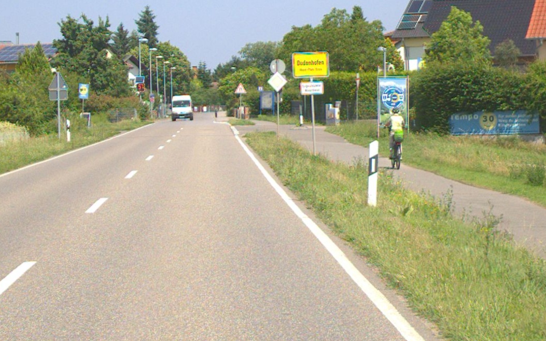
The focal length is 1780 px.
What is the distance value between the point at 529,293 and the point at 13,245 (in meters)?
7.61

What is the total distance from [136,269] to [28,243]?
3154mm

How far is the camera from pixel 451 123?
76696mm

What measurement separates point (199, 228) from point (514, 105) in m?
55.3

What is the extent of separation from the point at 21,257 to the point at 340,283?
402cm

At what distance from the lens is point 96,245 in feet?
61.6

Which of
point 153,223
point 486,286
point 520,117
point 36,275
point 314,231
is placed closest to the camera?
point 486,286

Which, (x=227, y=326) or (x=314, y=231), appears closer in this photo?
(x=227, y=326)

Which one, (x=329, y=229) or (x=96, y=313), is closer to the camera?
(x=96, y=313)

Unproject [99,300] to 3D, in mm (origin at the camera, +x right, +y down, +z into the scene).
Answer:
(-1336, 998, 13707)

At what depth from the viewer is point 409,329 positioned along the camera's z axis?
11905 mm

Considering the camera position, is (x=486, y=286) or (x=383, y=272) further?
(x=383, y=272)

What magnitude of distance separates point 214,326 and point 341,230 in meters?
9.11

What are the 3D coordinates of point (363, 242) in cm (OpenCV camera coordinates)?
(98, 77, 1925)

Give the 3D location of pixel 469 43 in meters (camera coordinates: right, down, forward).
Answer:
(8.55, -5.50, 77.42)

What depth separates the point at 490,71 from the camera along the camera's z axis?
75.3 m

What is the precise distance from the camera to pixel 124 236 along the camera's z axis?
19878mm

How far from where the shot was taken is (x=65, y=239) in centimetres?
1959

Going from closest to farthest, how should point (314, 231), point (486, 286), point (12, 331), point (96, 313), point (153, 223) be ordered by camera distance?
point (12, 331)
point (96, 313)
point (486, 286)
point (314, 231)
point (153, 223)

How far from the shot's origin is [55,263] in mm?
16790

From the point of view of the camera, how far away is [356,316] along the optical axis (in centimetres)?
1265

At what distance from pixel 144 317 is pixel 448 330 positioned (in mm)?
2182

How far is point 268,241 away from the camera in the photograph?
19.5 meters
